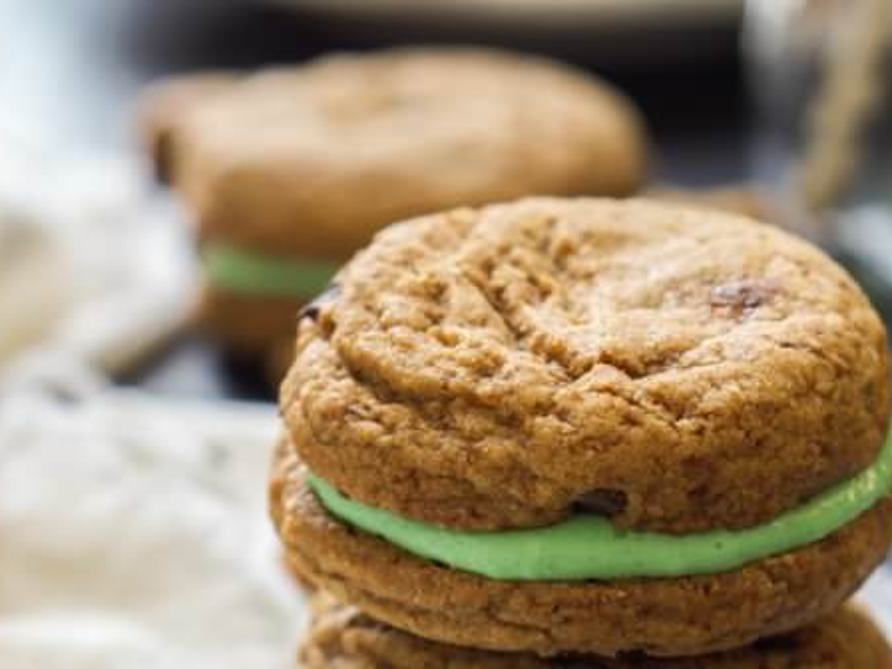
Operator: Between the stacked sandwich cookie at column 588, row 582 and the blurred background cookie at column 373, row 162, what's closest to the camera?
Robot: The stacked sandwich cookie is closest.
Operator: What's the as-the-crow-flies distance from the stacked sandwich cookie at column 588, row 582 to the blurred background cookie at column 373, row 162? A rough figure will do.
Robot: 186 millimeters
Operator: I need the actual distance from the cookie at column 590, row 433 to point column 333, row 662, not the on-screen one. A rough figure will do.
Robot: Somewhere around 45 millimeters.
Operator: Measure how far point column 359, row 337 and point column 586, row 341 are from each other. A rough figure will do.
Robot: Roughly 23 millimeters.
